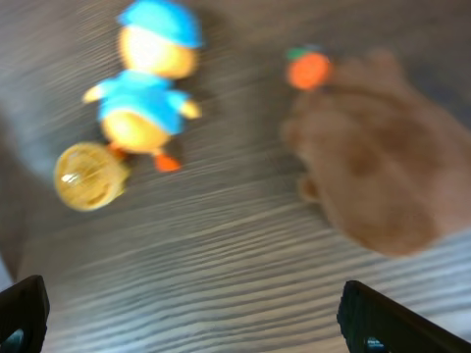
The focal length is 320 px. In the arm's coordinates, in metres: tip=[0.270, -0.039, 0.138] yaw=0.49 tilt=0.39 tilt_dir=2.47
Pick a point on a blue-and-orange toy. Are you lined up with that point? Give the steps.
Blue-and-orange toy: at (144, 108)
Spot straight below the gripper: (232, 207)
Error right in the picture ≈ -0.053 m
Error up in the picture ≈ 0.070 m
Picture right, in the arm's axes = (cos(yaw), sin(yaw)) = (cos(0.49), sin(0.49)) = (0.882, 0.471)
Picture up, in the arm's axes = (-sin(yaw), cos(yaw)) = (-0.471, 0.882)
Move = error right × picture right + error up × picture up = -0.053 × (0.882, 0.471) + 0.070 × (-0.471, 0.882) = (-0.080, 0.037) m
Target = tip + move = (0.270, -0.039) + (-0.080, 0.037) = (0.190, -0.002) m
Distance to move = √((-0.080)² + 0.037²) = 0.088 m
Lined up (within 0.02 m)? 0.088 ≥ 0.02, so no
